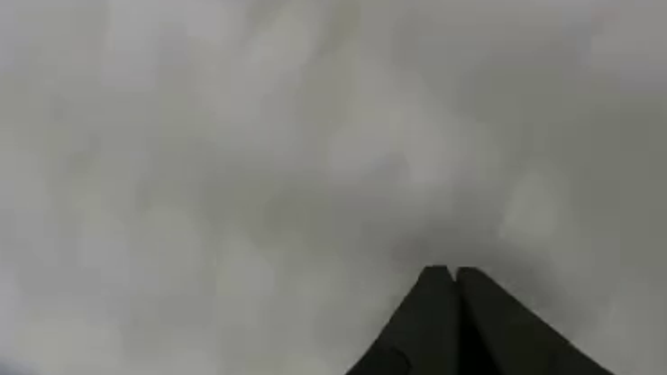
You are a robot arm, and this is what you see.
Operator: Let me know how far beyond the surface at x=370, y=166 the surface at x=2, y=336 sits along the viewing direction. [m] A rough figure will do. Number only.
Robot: 0.04
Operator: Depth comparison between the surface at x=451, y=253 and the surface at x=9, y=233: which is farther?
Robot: surface at x=9, y=233
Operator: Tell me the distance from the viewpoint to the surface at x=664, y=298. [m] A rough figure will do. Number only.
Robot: 0.12
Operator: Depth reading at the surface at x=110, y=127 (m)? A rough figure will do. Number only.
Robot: 0.14
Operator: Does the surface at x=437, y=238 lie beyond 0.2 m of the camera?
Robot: nope
